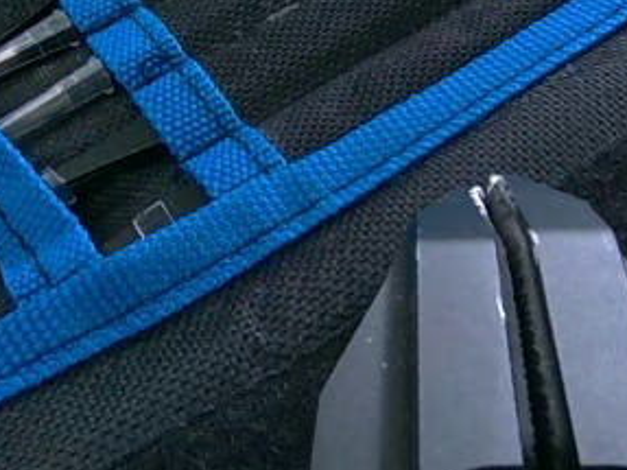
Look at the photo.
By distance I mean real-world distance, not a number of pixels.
the spot at pixel (x=569, y=359) distance from the spot at pixel (x=352, y=62) = 0.078 m
depth of the spot at pixel (x=569, y=359) = 0.064 m
the spot at pixel (x=547, y=226) depth estimate = 0.077 m
